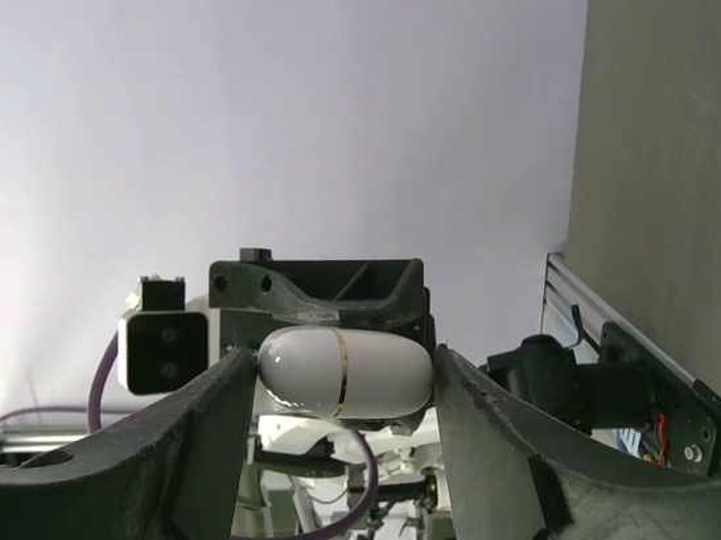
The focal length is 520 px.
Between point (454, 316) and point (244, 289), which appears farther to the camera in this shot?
point (454, 316)

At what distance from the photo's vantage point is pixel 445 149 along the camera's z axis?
70.2 centimetres

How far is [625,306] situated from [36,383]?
34.20 inches

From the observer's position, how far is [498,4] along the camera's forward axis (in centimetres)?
64.4

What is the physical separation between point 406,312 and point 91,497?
127 mm

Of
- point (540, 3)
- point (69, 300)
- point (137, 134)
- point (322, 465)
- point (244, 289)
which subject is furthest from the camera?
point (69, 300)

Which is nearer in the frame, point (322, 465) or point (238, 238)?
point (322, 465)

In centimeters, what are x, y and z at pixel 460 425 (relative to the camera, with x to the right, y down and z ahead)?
(2.2, 3.4, 11.3)

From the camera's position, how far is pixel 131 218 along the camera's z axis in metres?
0.736

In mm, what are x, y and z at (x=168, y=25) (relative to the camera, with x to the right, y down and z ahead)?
(-241, -307, 655)

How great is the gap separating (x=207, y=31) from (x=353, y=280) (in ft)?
1.886

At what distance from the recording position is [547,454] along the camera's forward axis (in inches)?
2.93

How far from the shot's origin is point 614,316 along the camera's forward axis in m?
0.559

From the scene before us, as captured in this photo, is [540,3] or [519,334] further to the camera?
[519,334]

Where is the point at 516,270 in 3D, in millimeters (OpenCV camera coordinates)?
(228, 0, 756)

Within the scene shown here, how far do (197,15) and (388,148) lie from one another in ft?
0.957

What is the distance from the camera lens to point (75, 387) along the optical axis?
0.827 metres

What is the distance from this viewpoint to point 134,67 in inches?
26.40

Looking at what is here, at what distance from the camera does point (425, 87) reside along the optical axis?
0.677 m

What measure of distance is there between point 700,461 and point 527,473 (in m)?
0.429

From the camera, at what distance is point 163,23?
2.145 feet

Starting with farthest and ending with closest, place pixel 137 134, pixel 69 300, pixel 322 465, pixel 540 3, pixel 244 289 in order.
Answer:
pixel 69 300, pixel 137 134, pixel 540 3, pixel 322 465, pixel 244 289

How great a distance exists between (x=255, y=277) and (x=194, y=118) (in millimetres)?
538
